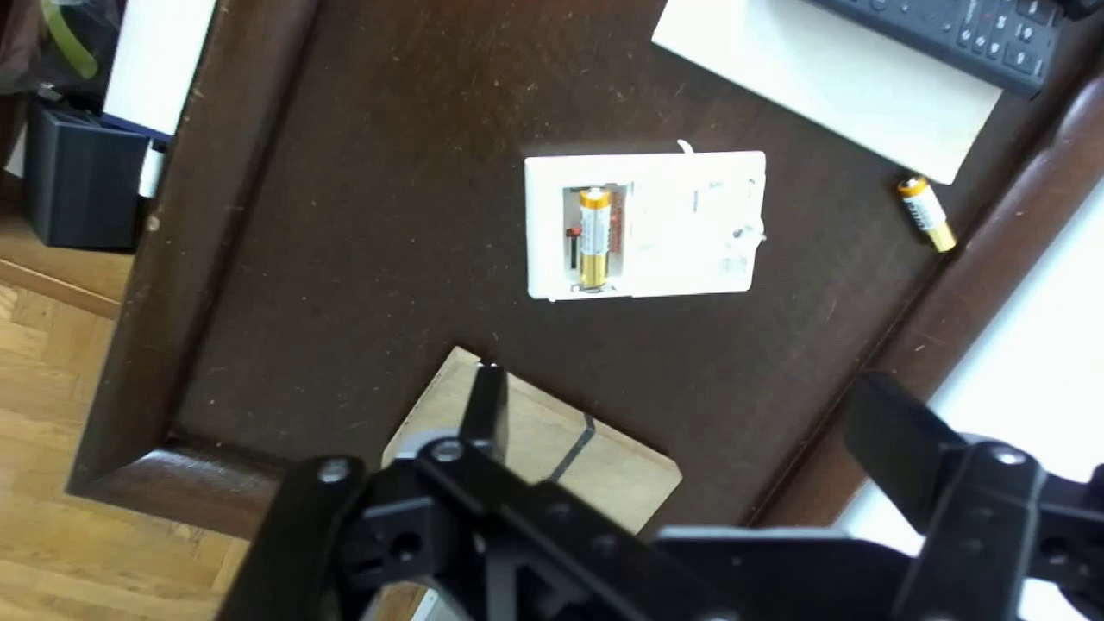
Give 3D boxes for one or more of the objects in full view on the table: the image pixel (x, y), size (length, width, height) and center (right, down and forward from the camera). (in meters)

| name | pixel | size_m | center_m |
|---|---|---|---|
| white plastic battery device | [688, 222] | [0.130, 0.073, 0.044] | [0.052, -0.043, 0.329] |

